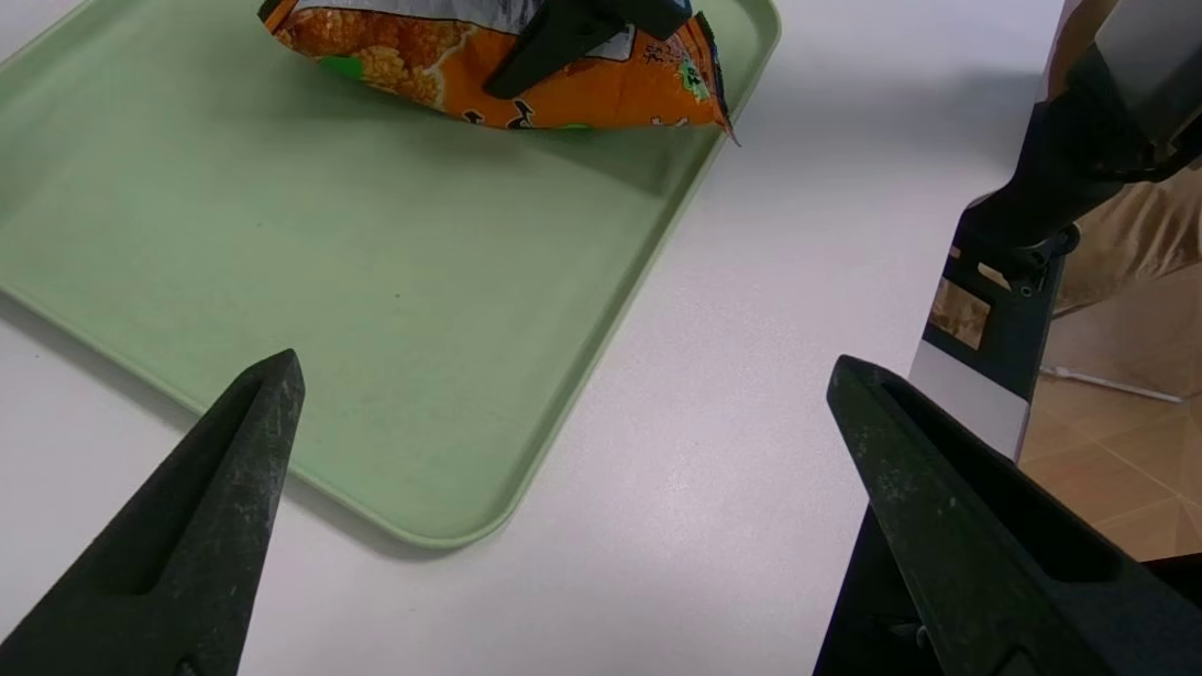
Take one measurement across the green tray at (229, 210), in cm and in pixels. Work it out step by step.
Physical size ≈ 27.4 cm
Edges: (37, 40), (597, 356)
Size in pixels = √((597 - 37)² + (356 - 40)²) = 643 px
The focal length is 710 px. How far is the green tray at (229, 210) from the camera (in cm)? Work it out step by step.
Distance = focal length · physical size / size in pixels = 710 · 27.4 / 643 = 30.3 cm
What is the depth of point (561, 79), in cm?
30.8
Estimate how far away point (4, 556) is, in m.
0.237
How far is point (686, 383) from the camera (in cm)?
32.1
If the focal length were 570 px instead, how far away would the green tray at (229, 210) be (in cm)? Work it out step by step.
Distance = focal length · physical size / size in pixels = 570 · 27.4 / 643 = 24.3 cm
